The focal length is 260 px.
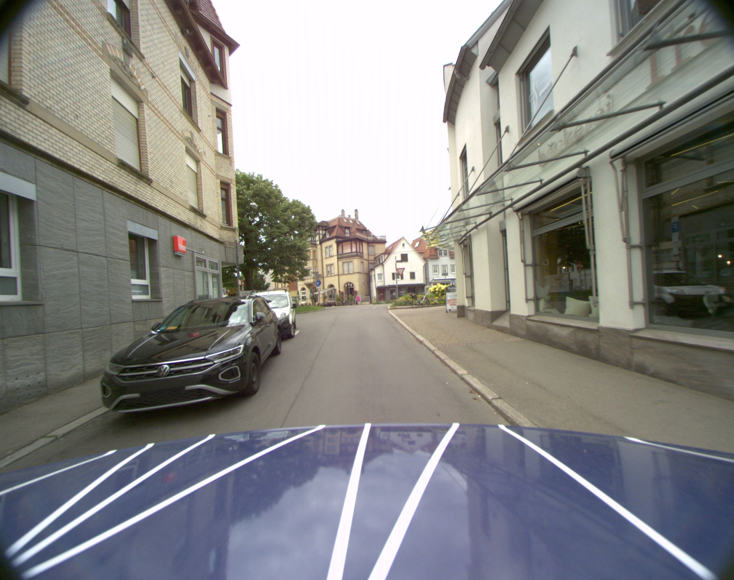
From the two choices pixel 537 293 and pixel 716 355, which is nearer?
pixel 716 355

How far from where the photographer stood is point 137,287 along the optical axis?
22.4 ft

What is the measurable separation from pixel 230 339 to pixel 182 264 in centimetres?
574

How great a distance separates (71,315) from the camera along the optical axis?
477 centimetres

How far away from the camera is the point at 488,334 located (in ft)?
25.4

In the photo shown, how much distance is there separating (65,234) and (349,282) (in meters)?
38.7

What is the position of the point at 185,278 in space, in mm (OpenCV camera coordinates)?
(-5958, -376, 8602)

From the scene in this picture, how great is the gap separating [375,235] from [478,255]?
144 ft

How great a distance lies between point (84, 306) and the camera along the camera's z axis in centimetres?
504

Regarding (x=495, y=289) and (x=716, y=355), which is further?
(x=495, y=289)

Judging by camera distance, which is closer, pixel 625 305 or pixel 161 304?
pixel 625 305

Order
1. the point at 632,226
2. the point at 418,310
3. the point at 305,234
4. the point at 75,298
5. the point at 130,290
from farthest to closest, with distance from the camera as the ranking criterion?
1. the point at 305,234
2. the point at 418,310
3. the point at 130,290
4. the point at 75,298
5. the point at 632,226

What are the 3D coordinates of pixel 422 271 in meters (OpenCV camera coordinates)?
(8.85, -2.90, 41.35)

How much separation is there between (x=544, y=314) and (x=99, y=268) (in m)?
9.57

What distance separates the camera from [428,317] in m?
12.9

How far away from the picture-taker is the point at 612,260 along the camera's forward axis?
3.87 metres

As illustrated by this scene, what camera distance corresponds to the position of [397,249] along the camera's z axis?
134 feet

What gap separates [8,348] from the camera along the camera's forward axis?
381cm

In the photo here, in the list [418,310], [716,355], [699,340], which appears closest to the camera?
[716,355]

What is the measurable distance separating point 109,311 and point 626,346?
369 inches

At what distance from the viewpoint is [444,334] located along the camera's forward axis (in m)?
8.41

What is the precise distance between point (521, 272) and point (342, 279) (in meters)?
38.6

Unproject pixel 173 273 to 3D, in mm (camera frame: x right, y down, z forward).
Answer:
(-5875, -503, 7948)
